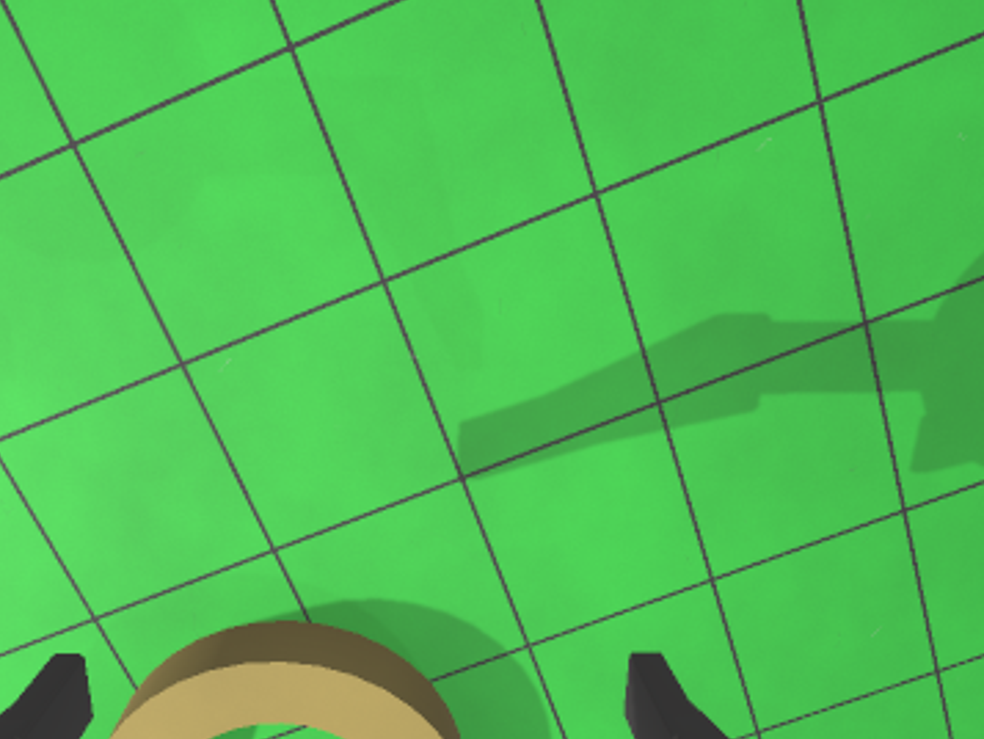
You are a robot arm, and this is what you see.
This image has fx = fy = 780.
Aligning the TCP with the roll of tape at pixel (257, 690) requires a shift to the left.
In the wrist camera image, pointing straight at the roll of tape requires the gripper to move down.
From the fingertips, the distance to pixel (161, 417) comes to 4.1 inches.
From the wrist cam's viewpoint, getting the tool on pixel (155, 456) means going up.
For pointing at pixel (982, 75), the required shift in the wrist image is up.
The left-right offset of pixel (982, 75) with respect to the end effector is 6.1 inches right.
